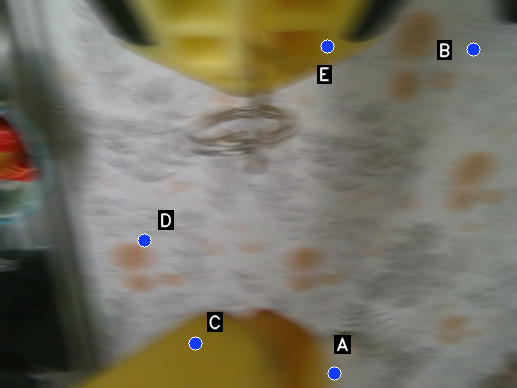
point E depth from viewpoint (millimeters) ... 66
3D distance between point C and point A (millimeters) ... 463
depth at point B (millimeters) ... 291
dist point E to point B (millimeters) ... 311
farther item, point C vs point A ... point A
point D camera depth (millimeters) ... 346
